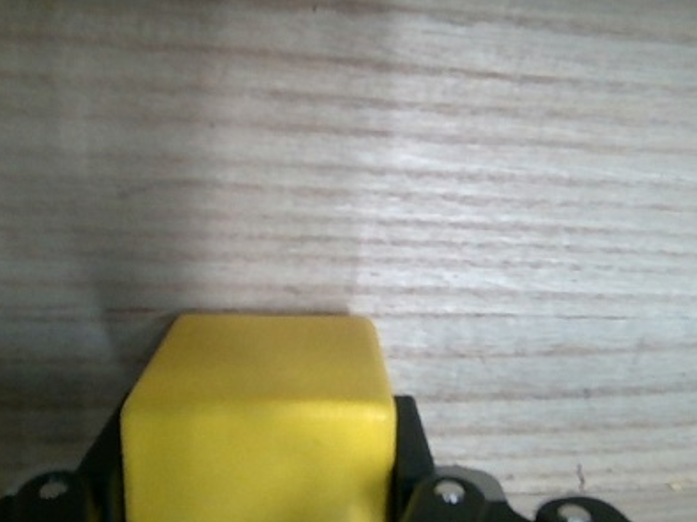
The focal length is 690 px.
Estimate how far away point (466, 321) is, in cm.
18.5
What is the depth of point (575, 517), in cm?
10.6
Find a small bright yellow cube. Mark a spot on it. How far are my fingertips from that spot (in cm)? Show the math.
Where the fingertips would meet: pixel (274, 432), depth ~ 16.4 cm
Small bright yellow cube: pixel (262, 423), depth ~ 12.3 cm
Ahead = object depth - fingertip depth = 12.3 - 16.4 = -4.1 cm
Right of the fingertips ~ 0.1 cm
Down from the fingertips ~ -1.6 cm
Total distance = sqrt(ahead**2 + right**2 + down**2) = sqrt((-4.1)**2 + 0.1**2 + (-1.6)**2) = 4.4 cm
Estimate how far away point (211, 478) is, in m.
0.124
